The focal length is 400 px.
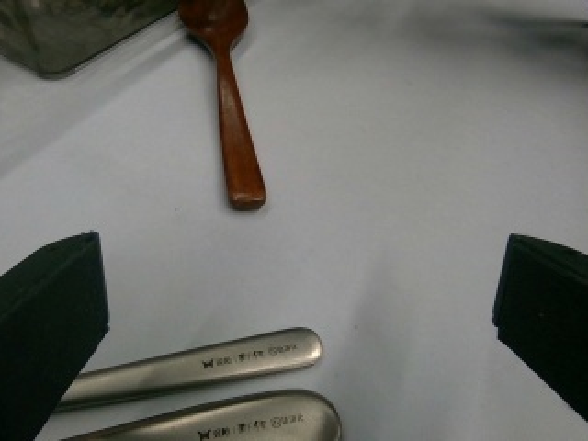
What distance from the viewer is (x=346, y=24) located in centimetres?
28.3

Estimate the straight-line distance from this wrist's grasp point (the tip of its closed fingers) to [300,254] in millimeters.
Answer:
40

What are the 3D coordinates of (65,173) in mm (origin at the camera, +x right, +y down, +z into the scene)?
(-94, -19, 157)

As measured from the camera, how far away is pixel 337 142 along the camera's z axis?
0.200m

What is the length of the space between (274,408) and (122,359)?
1.90 inches

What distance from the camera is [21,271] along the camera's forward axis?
6.4cm

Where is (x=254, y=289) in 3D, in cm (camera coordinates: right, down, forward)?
(-1.4, 2.4, 14.1)

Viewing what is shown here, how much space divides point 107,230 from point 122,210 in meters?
0.011

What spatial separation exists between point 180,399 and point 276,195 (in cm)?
8.8

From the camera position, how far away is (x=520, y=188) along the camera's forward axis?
0.202 metres

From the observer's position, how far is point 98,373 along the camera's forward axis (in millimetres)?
111

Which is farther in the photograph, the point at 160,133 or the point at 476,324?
the point at 160,133

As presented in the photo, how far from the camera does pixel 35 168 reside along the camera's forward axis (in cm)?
15.6

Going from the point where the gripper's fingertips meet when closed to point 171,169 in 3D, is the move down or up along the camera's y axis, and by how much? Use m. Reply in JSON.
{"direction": "up", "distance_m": 0.029}

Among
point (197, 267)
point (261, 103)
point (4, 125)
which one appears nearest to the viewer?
point (197, 267)

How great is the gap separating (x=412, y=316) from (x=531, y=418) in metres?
0.046

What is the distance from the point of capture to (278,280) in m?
0.145

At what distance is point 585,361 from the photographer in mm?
67

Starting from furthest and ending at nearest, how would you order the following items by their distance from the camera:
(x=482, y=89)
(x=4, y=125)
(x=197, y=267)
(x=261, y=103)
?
1. (x=482, y=89)
2. (x=261, y=103)
3. (x=4, y=125)
4. (x=197, y=267)

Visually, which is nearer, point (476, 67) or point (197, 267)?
point (197, 267)

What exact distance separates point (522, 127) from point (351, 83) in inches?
3.94

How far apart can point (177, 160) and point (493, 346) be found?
143 mm

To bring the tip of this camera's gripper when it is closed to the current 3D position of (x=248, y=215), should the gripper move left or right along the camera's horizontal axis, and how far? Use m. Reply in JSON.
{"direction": "left", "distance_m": 0.020}

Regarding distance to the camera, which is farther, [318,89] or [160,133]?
[318,89]

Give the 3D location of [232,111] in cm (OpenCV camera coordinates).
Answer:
(-3.0, -5.2, 18.8)

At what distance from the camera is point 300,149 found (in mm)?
191

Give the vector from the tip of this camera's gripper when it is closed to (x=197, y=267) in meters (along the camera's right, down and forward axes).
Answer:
(-0.036, 0.009, 0.028)
